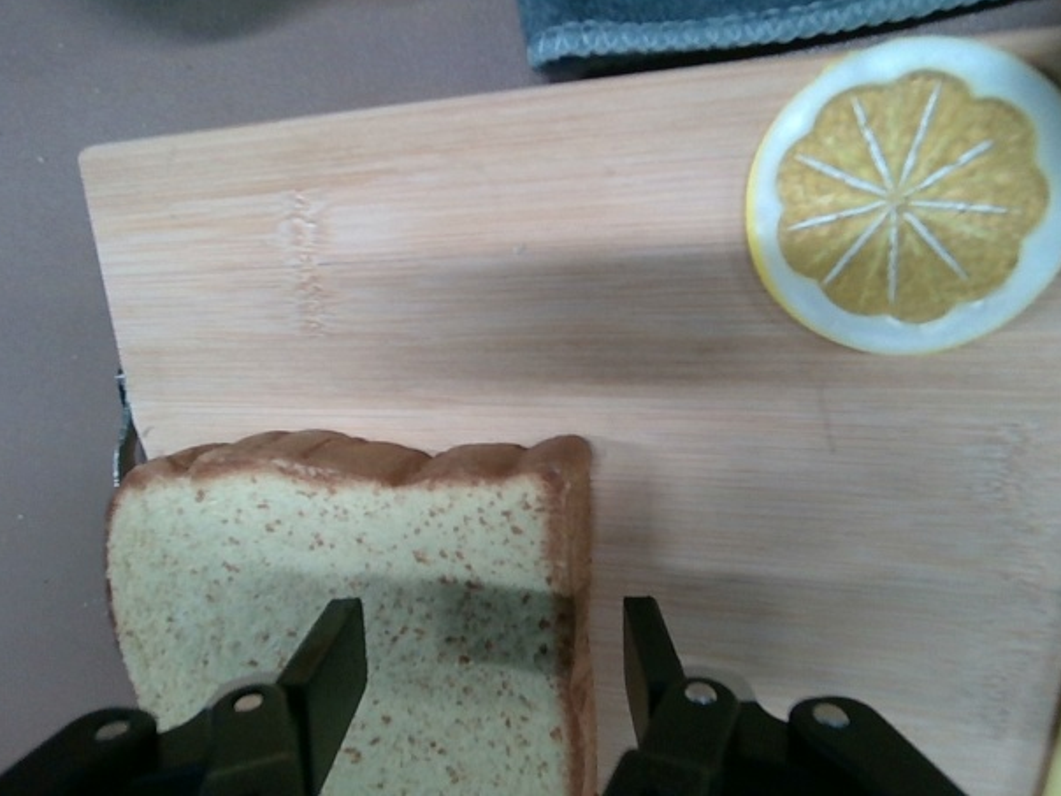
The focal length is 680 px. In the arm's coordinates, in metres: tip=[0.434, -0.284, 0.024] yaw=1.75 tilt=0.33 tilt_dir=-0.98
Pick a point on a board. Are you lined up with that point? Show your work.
Board: pixel (505, 267)
Where the gripper would land: (493, 624)
Offset right in the image: about 0.000 m
Offset up in the image: about 0.083 m
Image right, in the arm's axes = (cos(yaw), sin(yaw)) = (cos(1.75), sin(1.75)) = (-0.178, 0.984)
Image up, in the arm's axes = (-sin(yaw), cos(yaw)) = (-0.984, -0.178)
Move = offset right * image right + offset up * image up = 0.000 * (-0.178, 0.984) + 0.083 * (-0.984, -0.178) = (-0.082, -0.015) m
New position = tip + move = (0.434, -0.284) + (-0.082, -0.015) = (0.352, -0.299) m
Distance to move = sqrt((-0.082)^2 + (-0.015)^2) = 0.083 m
Lined up (within 0.02 m)? 0.083 >= 0.02, so no
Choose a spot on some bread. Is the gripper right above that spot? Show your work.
Bread: pixel (461, 545)
Where the gripper would land: (493, 624)
Offset right in the image: about -0.006 m
Offset up in the image: about 0.020 m
Image right, in the arm's axes = (cos(yaw), sin(yaw)) = (cos(1.75), sin(1.75)) = (-0.178, 0.984)
Image up, in the arm's axes = (-sin(yaw), cos(yaw)) = (-0.984, -0.178)
Move = offset right * image right + offset up * image up = -0.006 * (-0.178, 0.984) + 0.020 * (-0.984, -0.178) = (-0.019, -0.009) m
New position = tip + move = (0.434, -0.284) + (-0.019, -0.009) = (0.415, -0.293) m
Distance to move = sqrt((-0.019)^2 + (-0.009)^2) = 0.021 m
Lined up (within 0.02 m)? 0.021 >= 0.02, so no
